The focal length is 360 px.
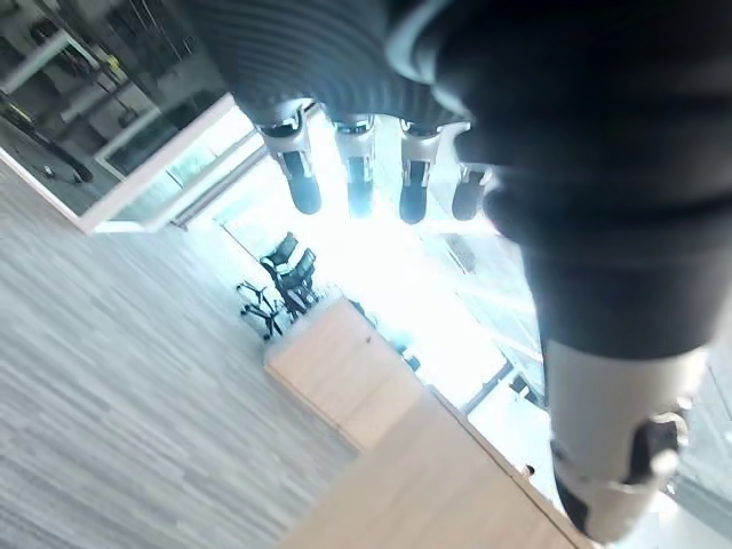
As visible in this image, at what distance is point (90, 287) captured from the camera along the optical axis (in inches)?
48.84

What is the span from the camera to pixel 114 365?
1047mm

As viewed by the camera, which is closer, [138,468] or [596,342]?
[596,342]

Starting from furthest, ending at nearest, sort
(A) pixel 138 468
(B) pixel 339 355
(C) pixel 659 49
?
(B) pixel 339 355
(A) pixel 138 468
(C) pixel 659 49

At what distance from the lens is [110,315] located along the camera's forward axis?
1.200 meters

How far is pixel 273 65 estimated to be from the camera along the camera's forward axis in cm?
7.7

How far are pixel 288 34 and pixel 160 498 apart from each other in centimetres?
105.4

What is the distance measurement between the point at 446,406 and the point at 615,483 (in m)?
0.590

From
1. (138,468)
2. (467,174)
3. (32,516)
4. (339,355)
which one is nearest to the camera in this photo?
(467,174)

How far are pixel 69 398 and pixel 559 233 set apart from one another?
44.35 inches

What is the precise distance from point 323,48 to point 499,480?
0.559 metres

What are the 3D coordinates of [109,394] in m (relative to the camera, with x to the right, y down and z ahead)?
(-0.698, 0.259, 0.954)

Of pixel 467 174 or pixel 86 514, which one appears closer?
pixel 467 174

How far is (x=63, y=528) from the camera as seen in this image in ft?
2.112

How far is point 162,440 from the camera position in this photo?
38.29 inches

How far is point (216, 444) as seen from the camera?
1125 mm

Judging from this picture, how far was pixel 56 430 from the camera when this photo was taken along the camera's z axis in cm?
77.5

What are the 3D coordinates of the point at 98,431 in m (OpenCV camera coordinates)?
(-0.648, 0.321, 0.851)

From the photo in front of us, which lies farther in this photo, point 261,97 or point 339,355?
point 339,355

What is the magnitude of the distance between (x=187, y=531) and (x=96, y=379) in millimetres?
461

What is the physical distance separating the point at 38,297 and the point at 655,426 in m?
1.380

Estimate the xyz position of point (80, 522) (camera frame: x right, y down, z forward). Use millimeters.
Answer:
(-552, 426, 674)

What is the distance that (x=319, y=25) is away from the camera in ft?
0.213
